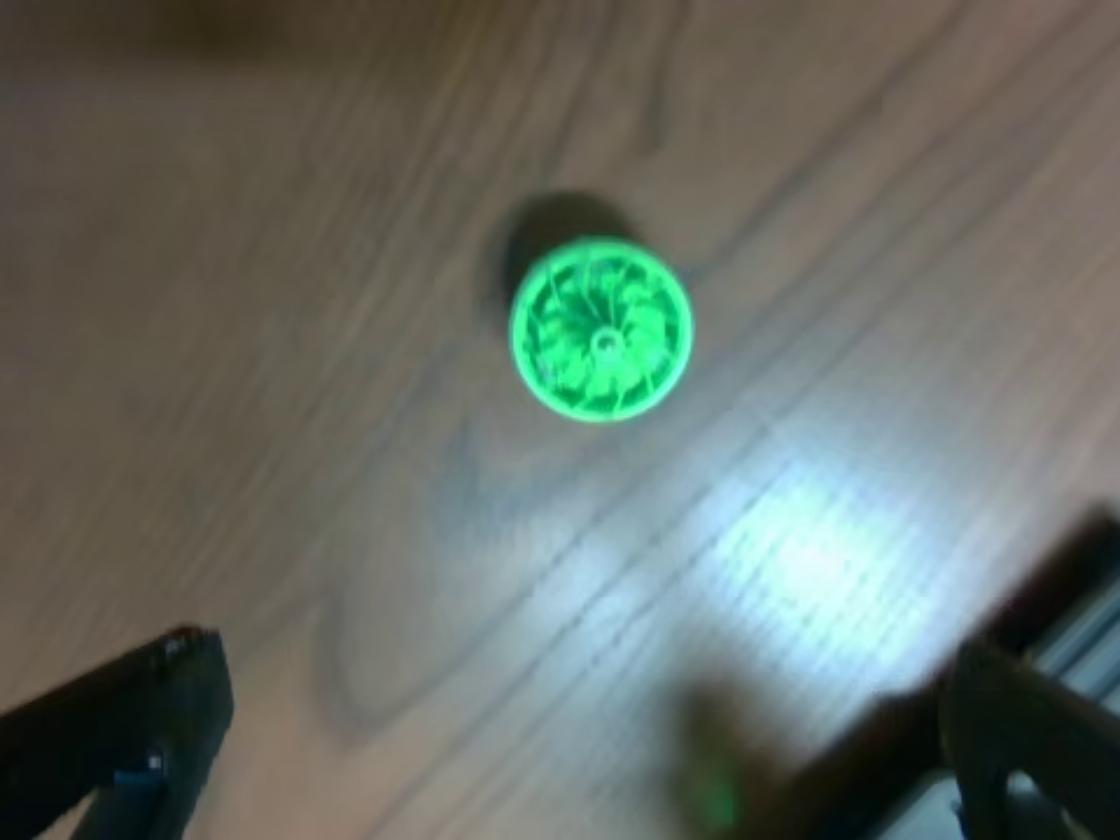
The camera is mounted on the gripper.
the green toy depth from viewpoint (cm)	21
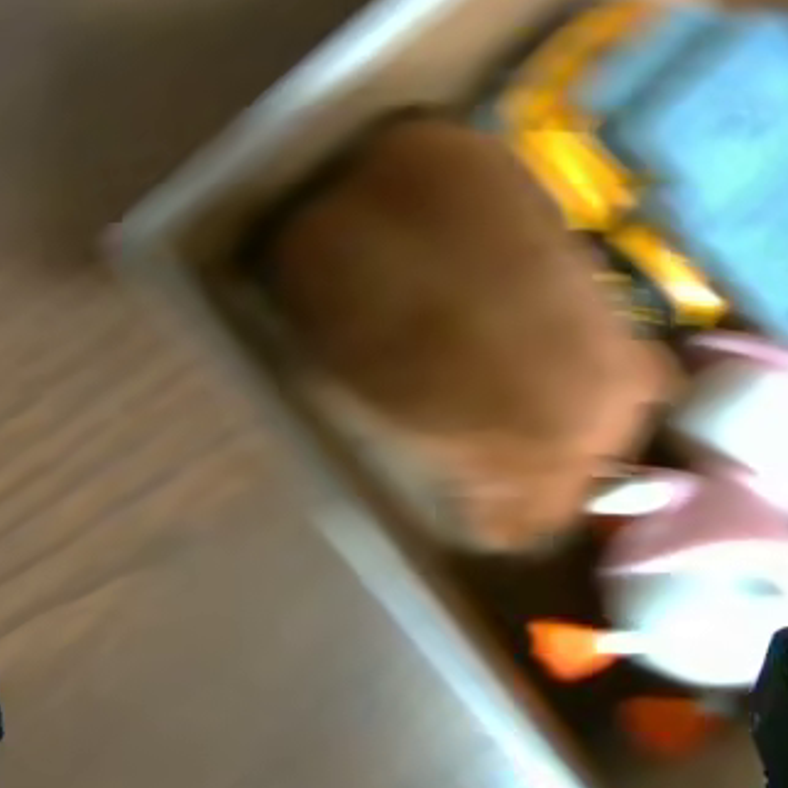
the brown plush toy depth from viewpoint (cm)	18
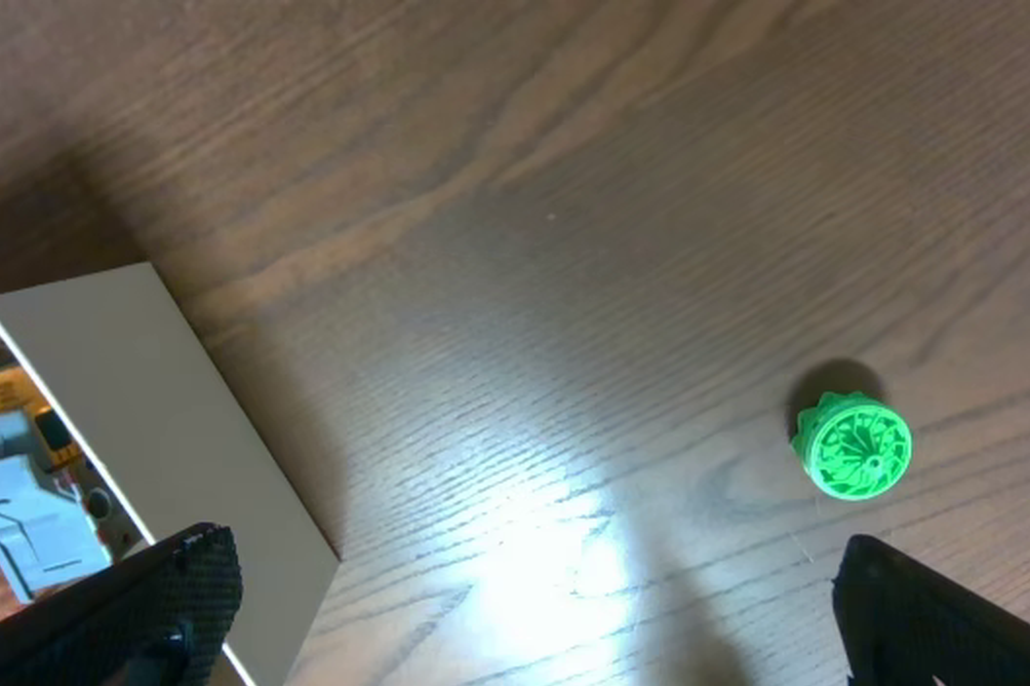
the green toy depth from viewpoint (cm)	31
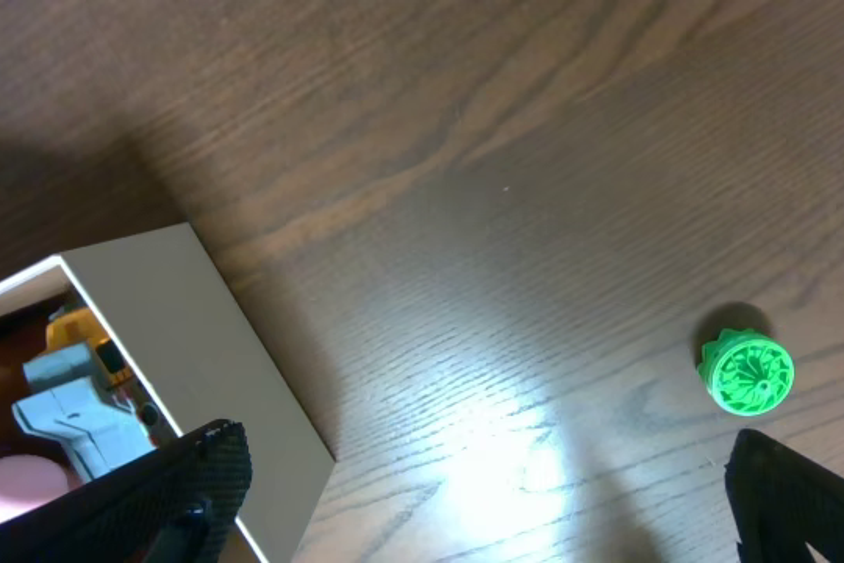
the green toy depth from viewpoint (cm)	31
